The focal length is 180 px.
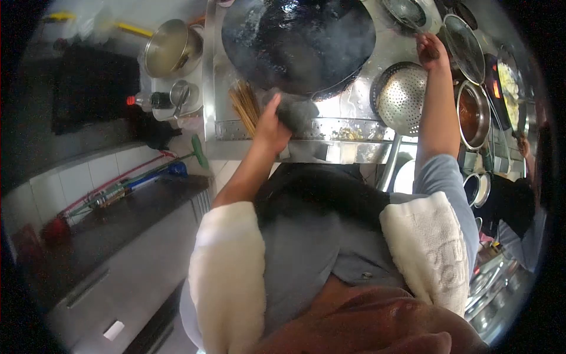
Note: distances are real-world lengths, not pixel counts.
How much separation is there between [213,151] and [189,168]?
100.3 cm

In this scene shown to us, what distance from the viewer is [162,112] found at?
776mm

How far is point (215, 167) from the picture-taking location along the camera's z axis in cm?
151.6

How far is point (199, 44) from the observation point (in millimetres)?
608

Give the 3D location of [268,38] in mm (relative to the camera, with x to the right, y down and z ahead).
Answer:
(-21, -416, 475)

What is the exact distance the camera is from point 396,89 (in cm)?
48.1

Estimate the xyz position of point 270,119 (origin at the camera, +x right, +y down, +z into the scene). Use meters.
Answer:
(-0.011, -0.103, 0.377)

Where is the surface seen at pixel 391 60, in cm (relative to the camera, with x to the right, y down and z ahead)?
(43.9, -40.8, 48.7)

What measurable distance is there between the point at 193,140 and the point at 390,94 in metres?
1.511

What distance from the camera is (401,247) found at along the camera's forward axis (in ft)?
0.426

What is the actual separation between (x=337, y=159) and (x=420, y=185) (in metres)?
0.360

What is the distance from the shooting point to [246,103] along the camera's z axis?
0.583m

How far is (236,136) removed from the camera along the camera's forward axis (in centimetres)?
69.3

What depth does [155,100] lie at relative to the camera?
63.3 cm

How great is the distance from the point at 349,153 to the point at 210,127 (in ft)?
1.777

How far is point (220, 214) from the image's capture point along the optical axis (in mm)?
207
